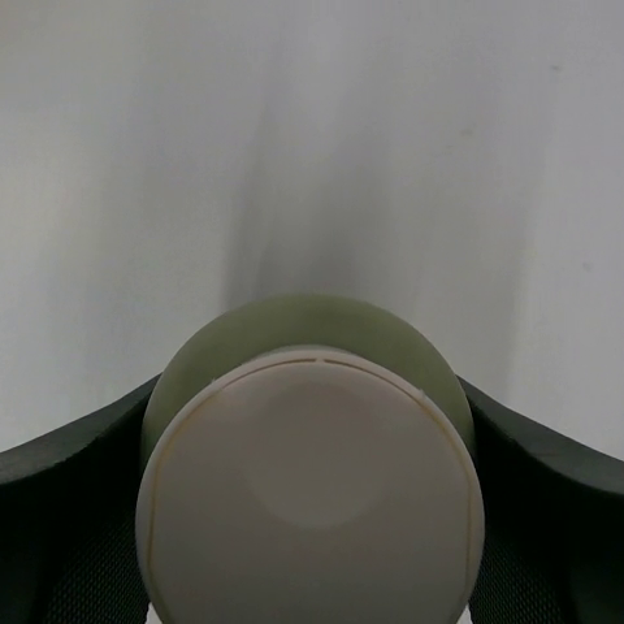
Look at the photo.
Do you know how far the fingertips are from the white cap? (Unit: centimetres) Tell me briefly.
My estimate: 8.0cm.
